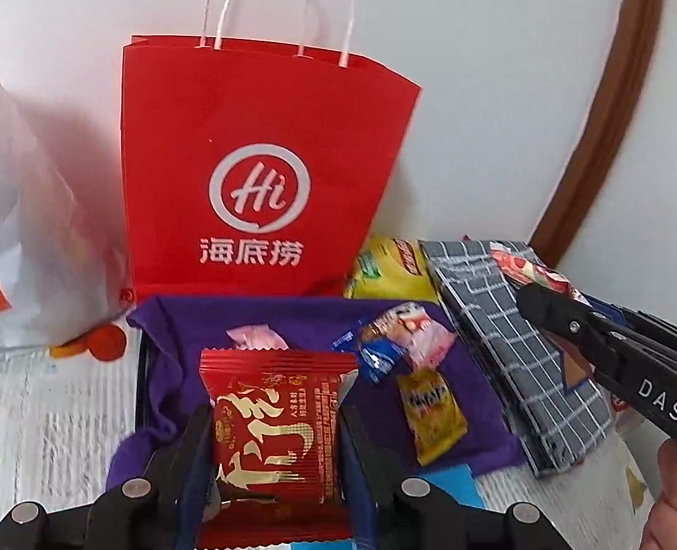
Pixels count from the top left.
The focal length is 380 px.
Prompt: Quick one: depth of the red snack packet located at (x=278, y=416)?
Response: 10.7 centimeters

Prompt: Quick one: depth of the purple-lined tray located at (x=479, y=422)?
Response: 34.6 centimeters

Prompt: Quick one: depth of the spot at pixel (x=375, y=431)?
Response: 32.8 centimeters

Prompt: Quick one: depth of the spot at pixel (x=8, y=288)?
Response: 21.5 centimeters

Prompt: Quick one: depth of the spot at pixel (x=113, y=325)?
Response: 33.8 centimeters

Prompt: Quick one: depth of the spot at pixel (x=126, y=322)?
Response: 34.7 centimeters

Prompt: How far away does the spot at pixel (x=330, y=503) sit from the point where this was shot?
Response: 9.8 centimeters

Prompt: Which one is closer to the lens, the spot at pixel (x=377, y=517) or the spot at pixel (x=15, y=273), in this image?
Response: the spot at pixel (x=377, y=517)

